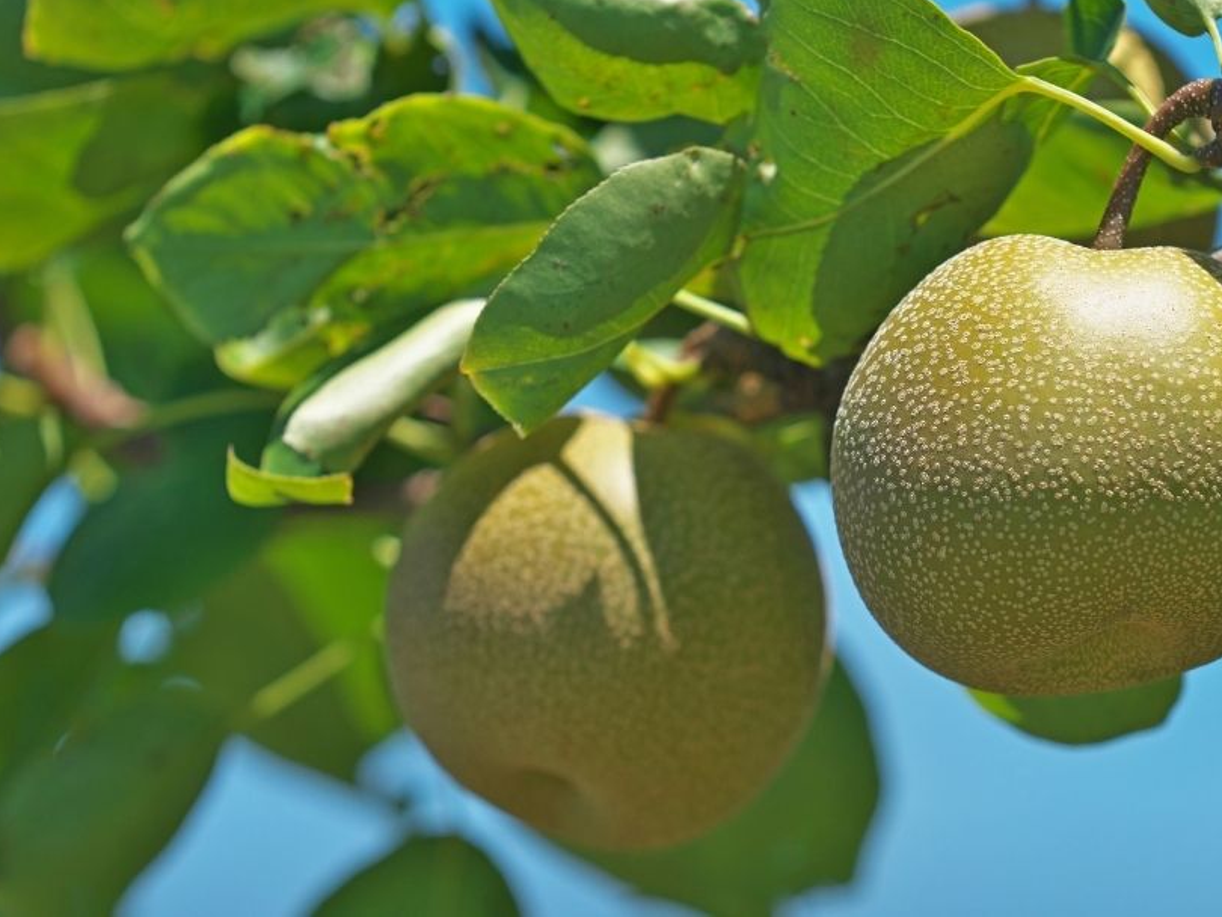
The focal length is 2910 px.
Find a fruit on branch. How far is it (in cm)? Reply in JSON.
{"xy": [1079, 465], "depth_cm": 45.8}
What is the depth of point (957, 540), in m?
0.466
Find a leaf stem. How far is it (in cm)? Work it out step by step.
Pixel: (1115, 124)
Edge pixels: (1025, 76), (1201, 169)
Apparent size = √((1201 − 1025)² + (169 − 76)²) = 199 px
True size ≈ 3.5 cm
Distance from the camera = focal length × true size / apparent size = 2910 × 3.5 / 199 = 51.2 cm
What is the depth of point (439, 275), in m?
0.626
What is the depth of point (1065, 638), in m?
0.476
